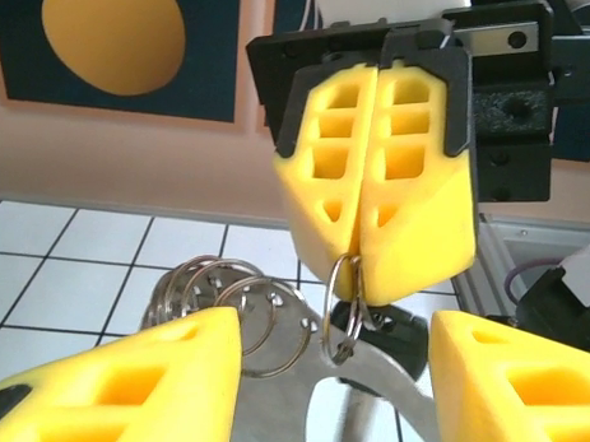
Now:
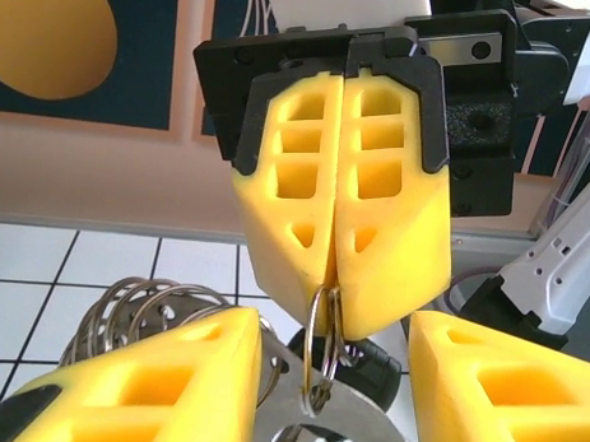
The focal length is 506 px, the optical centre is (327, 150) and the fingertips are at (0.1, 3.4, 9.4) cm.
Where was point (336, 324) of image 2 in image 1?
[359, 290]
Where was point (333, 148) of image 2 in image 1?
[363, 133]
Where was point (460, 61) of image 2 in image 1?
[496, 51]
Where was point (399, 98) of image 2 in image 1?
[428, 88]
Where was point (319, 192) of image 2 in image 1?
[348, 173]
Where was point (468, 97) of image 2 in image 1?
[505, 85]
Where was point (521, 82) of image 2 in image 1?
[574, 68]
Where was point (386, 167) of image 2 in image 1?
[411, 151]
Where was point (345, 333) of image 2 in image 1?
[367, 298]
